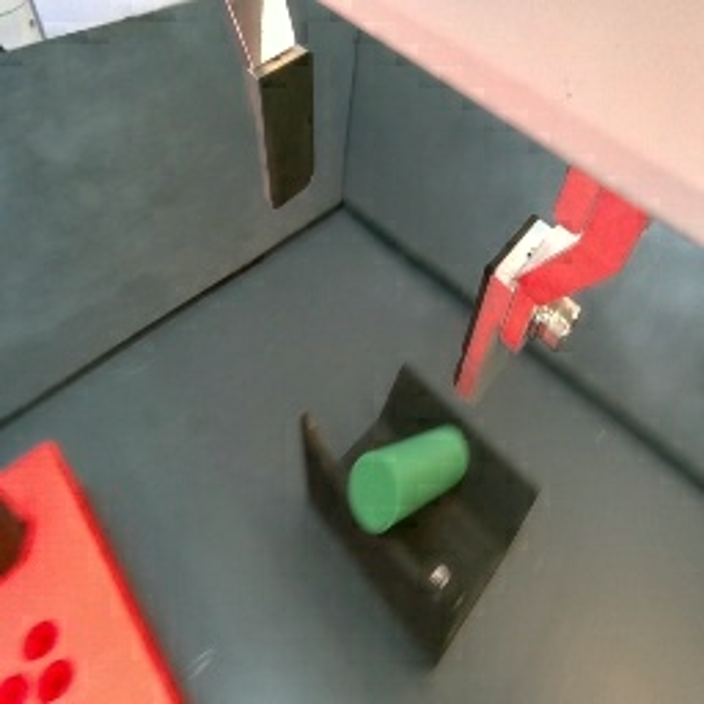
What distance separates point (133,276) from the camera?
A. 40.4 centimeters
B. 19.5 centimeters

A

What depth does the camera see point (628,422) at?
A. 73.5 centimeters
B. 35.3 centimeters
C. 16.9 centimeters

B

Where along the depth axis is point (243,523), counting from the camera?
A. 7.8 centimeters
B. 31.1 centimeters
C. 62.2 centimeters
D. 15.6 centimeters

B

What's the straight distance from point (383,64) over to point (133,276)?
A. 16.0 centimeters
B. 148.4 centimeters
C. 70.7 centimeters
D. 33.6 centimeters

D

Is point (108,675) more in the foreground than point (383,64)?
A. No
B. Yes

B

